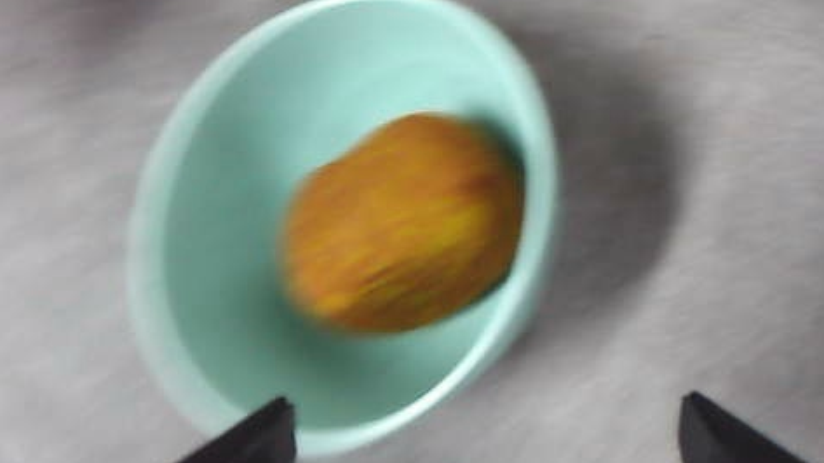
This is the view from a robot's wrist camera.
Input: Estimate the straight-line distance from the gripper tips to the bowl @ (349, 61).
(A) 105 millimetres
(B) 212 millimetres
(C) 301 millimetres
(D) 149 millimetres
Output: D
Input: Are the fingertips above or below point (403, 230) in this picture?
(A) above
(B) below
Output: B
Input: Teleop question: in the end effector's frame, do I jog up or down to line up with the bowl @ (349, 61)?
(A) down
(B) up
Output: B
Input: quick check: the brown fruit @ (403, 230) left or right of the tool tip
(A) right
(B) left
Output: B
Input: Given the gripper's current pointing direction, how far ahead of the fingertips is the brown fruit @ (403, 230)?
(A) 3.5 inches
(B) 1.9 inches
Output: A
